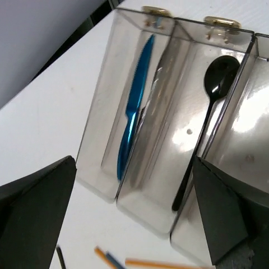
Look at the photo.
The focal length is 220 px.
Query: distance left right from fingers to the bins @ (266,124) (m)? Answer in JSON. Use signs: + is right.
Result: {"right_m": 0.145}
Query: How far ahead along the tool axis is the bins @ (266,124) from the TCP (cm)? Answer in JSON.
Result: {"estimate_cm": 8.7}
